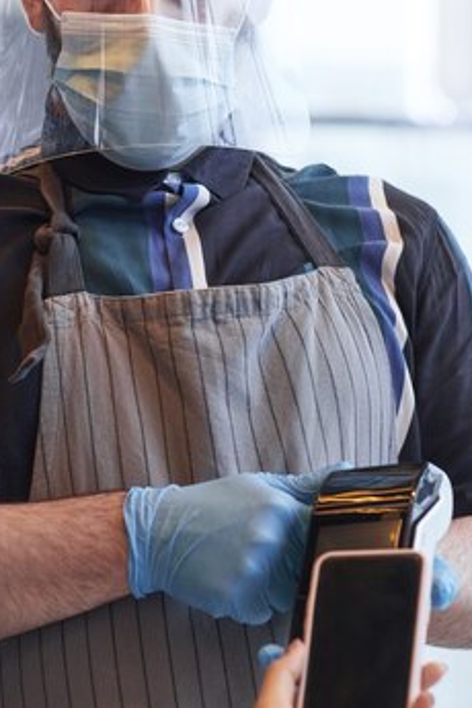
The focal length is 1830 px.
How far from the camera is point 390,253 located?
1625 millimetres

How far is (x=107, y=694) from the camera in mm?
1457

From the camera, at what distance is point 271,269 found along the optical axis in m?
1.60

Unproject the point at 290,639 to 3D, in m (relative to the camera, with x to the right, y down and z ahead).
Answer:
(0.04, 0.21, 1.32)

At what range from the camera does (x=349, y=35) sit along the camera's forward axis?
16.1ft

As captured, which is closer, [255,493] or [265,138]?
[255,493]

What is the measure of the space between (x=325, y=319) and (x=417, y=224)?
151 mm

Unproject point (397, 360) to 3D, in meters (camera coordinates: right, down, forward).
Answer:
(0.14, 0.01, 1.59)

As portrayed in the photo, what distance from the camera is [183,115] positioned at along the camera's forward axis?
1611mm

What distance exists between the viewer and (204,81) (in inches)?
63.6

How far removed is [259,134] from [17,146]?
0.23m

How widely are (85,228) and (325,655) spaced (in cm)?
52

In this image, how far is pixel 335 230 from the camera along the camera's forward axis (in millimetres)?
1647

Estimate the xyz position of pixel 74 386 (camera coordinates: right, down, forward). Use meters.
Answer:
(-0.13, 0.03, 1.51)

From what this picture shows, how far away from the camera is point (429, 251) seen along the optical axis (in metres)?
1.65

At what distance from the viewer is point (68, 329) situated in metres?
1.52

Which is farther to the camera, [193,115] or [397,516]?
[193,115]

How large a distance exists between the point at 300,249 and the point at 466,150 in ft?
11.2

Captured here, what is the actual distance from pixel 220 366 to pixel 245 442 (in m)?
0.07

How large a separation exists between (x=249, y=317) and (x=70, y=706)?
0.36 m
